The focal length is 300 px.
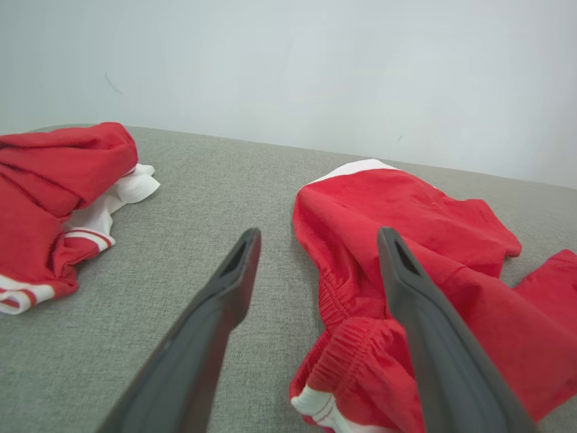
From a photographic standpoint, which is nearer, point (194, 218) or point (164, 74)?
point (194, 218)

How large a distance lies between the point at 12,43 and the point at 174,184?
18.64 inches

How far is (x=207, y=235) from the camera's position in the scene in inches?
9.39

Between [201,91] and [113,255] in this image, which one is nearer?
[113,255]

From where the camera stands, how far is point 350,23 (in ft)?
1.61

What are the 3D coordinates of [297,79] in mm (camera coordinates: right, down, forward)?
(16, -255, 536)

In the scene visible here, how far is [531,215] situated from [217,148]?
427 millimetres

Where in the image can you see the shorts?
[454,265]

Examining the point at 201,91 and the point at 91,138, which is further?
the point at 201,91

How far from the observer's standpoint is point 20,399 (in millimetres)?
145

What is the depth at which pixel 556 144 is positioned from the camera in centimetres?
63.2

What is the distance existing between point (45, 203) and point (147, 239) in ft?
0.21

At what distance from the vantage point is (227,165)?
342 millimetres

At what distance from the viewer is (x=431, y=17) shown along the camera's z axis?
48.9 centimetres

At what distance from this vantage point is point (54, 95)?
535 millimetres

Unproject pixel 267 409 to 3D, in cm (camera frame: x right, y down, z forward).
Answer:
(-1.1, 9.9, 15.4)

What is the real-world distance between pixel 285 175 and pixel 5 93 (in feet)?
1.83

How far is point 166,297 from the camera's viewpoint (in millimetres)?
193
